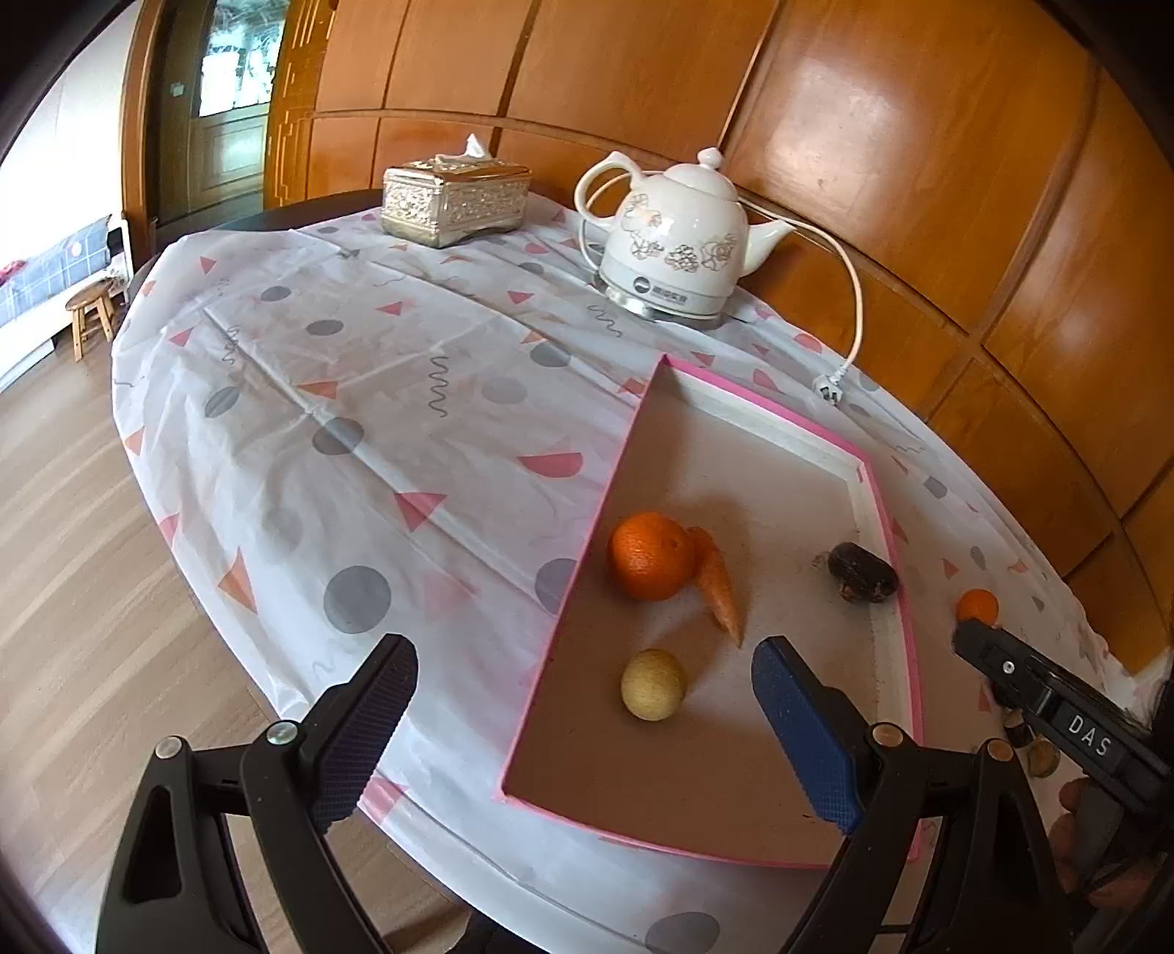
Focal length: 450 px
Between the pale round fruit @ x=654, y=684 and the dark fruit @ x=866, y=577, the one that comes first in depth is the pale round fruit.
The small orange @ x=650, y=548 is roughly 0.036 m across.
